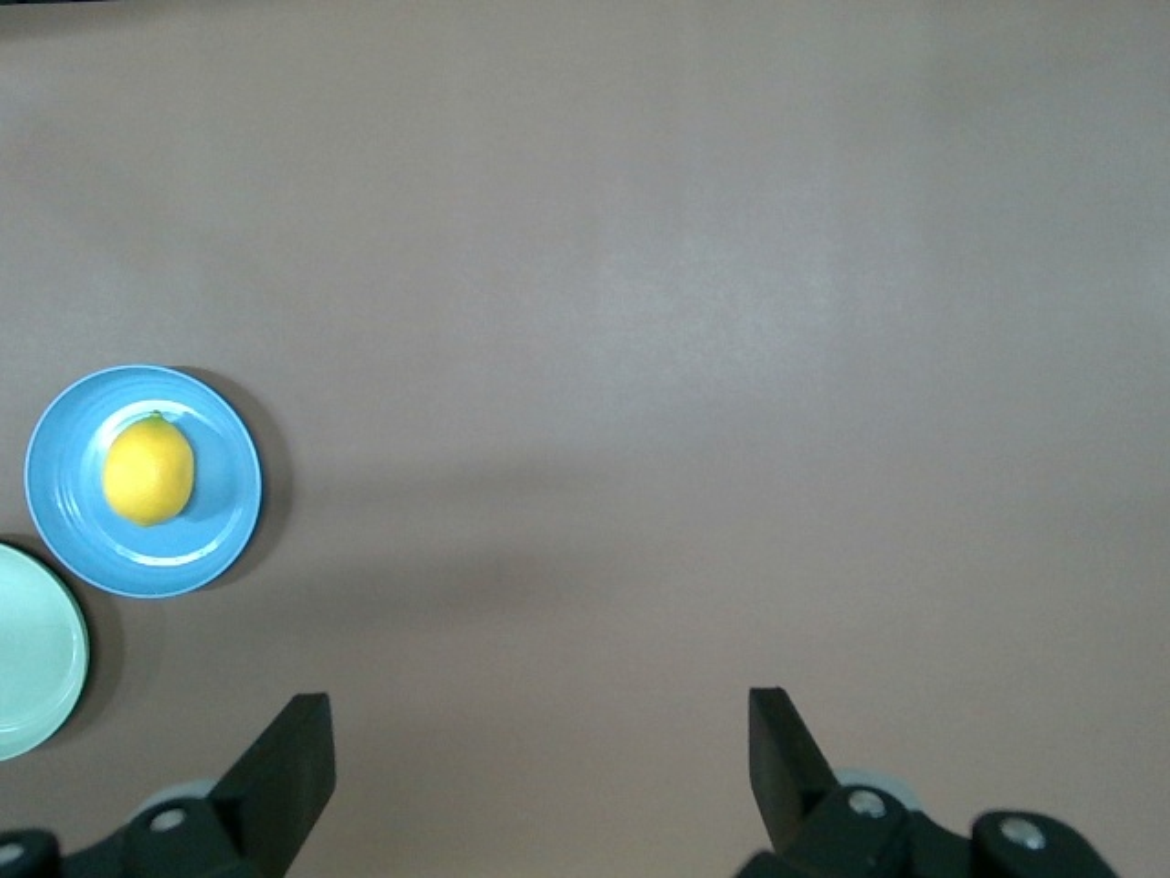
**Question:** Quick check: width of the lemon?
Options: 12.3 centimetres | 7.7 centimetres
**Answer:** 7.7 centimetres

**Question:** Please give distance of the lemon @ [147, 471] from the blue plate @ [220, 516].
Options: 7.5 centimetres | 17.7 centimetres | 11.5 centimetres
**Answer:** 7.5 centimetres

